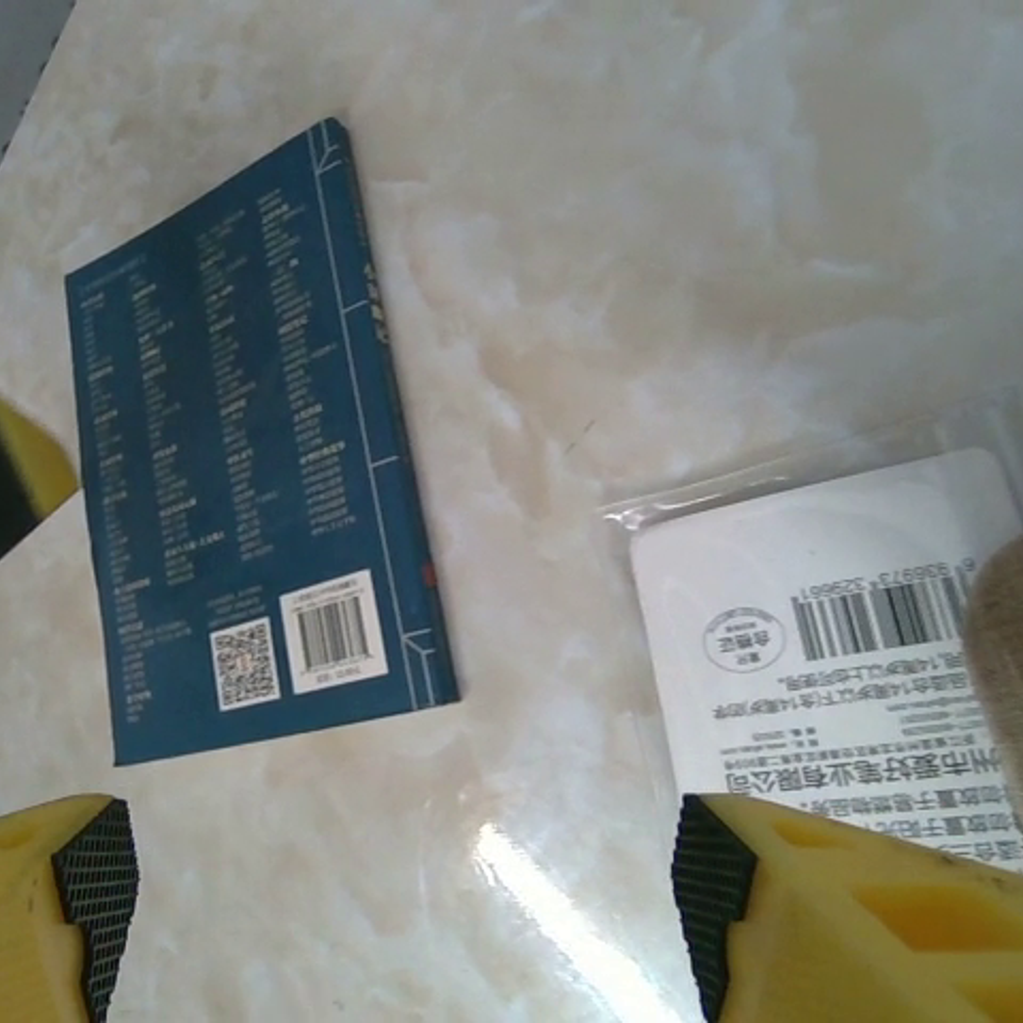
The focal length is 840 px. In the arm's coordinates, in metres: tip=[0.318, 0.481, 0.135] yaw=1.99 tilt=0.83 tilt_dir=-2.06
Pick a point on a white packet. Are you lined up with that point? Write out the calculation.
White packet: pixel (849, 640)
Spot straight below the gripper: (688, 748)
Gap right in the image ≈ 0.035 m
Gap up in the image ≈ 0.023 m
Image right, in the arm's axes = (cos(yaw), sin(yaw)) = (cos(1.99), sin(1.99)) = (-0.407, 0.913)
Image up, in the arm's axes = (-sin(yaw), cos(yaw)) = (-0.913, -0.407)
Move = gap right · image right + gap up · image up = 0.035 · (-0.407, 0.913) + 0.023 · (-0.913, -0.407) = (-0.035, 0.023) m
Goal = tip + move = (0.318, 0.481) + (-0.035, 0.023) = (0.283, 0.504) m
Distance to move = √((-0.035)² + 0.023²) = 0.042 m
Lined up (within 0.02 m)? 0.042 ≥ 0.02, so no
